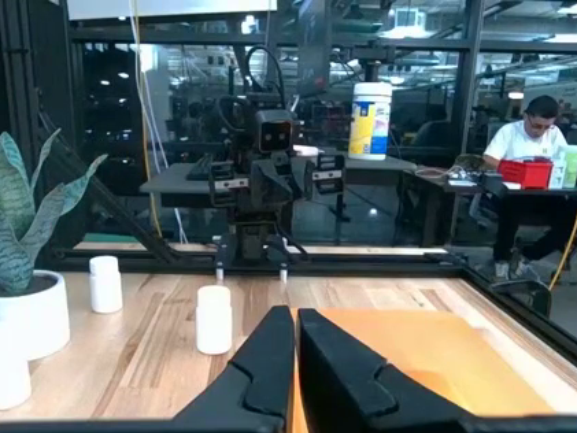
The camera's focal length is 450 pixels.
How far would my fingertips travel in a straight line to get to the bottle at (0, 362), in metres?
About 0.379m from the bottle at (0, 362).
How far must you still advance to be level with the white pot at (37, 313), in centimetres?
Estimated 32.7cm.
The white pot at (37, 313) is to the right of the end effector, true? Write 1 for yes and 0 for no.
0
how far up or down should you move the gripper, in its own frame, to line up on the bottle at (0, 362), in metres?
It's 0.178m down in the gripper's frame.
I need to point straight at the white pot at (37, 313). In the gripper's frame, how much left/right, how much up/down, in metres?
You'd move 0.250m to the left and 0.179m down.
